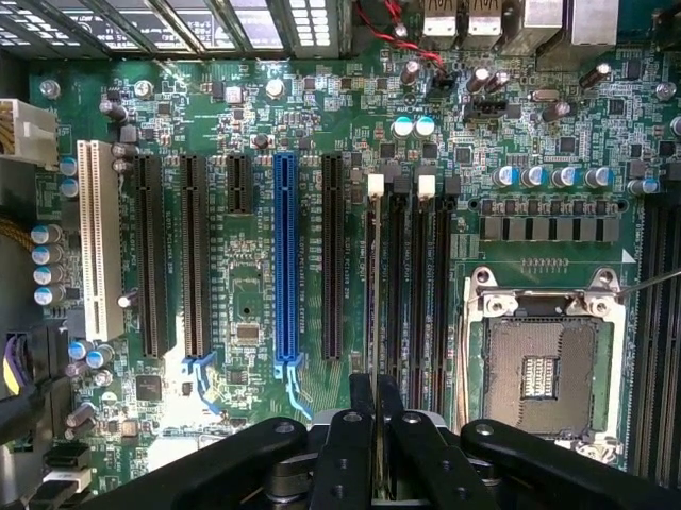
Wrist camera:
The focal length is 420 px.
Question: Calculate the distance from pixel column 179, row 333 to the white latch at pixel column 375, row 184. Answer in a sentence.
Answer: The direct distance between pixel column 179, row 333 and the white latch at pixel column 375, row 184 works out to 4.4 inches.

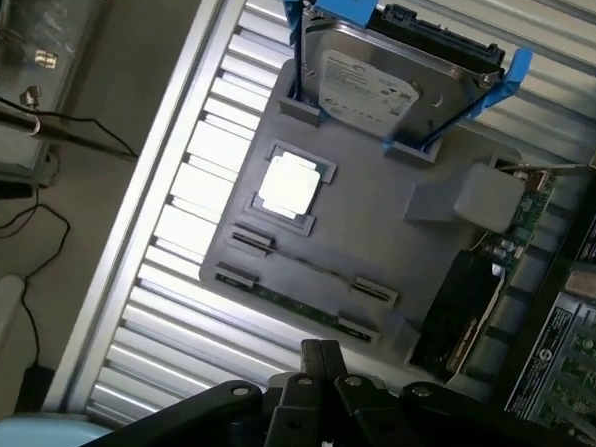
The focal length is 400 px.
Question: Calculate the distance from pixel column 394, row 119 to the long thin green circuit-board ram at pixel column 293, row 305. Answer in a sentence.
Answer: The direct distance between pixel column 394, row 119 and the long thin green circuit-board ram at pixel column 293, row 305 works out to 6.5 inches.

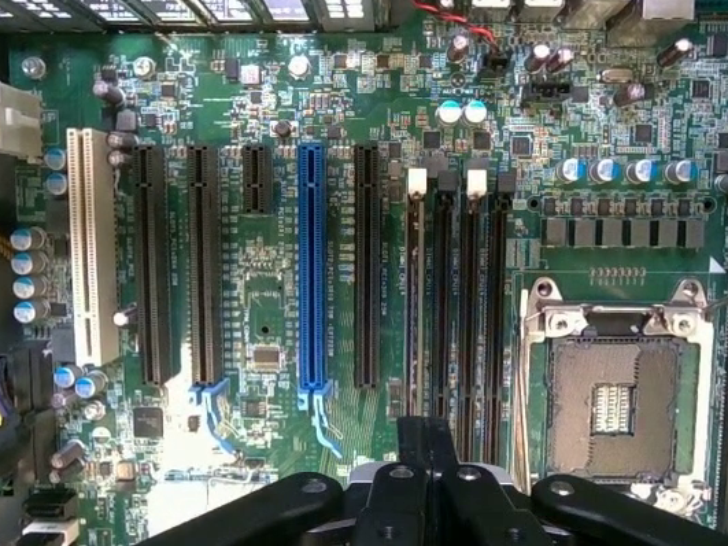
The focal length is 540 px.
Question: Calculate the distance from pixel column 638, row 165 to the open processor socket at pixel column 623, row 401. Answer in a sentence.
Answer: The direct distance between pixel column 638, row 165 and the open processor socket at pixel column 623, row 401 works out to 3.5 inches.

